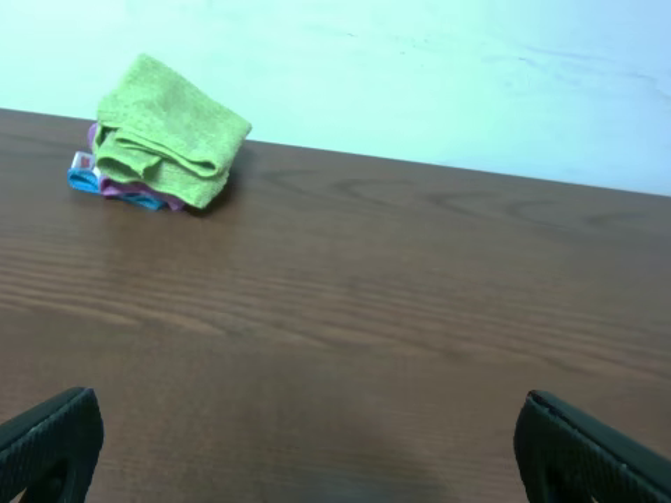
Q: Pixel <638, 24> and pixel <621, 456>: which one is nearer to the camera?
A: Pixel <621, 456> sits closer.
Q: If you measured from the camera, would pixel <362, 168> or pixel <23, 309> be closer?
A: The nearer one is pixel <23, 309>.
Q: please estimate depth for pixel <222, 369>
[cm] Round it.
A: 30 cm from the camera.
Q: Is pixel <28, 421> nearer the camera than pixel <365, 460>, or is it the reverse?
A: The closer one is pixel <28, 421>.
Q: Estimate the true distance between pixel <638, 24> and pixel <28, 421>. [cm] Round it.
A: They're about 71 cm apart.
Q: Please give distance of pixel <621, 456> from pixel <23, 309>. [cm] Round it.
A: I get 36 cm.
